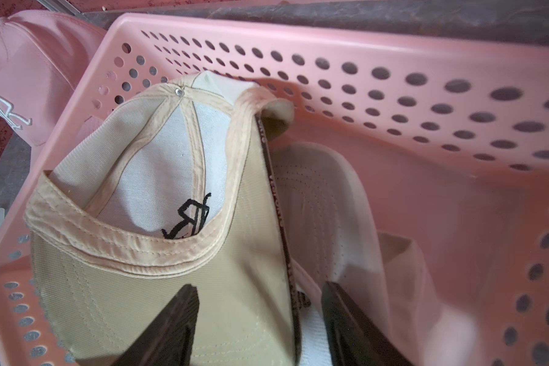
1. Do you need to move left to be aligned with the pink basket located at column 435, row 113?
no
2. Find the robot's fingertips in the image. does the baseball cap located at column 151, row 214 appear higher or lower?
The baseball cap located at column 151, row 214 is higher in the image.
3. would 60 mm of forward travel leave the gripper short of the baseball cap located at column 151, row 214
yes
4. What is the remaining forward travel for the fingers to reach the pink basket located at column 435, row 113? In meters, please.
I'd say 0.043 m.
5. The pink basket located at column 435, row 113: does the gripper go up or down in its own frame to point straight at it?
Go up.
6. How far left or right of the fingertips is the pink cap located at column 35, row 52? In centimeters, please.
Best guess: 27.2 cm to the left.
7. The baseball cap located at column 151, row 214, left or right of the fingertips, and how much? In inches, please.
It comes to 3.7 in to the left.
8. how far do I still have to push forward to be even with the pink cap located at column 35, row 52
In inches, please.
Approximately 8.8 in.
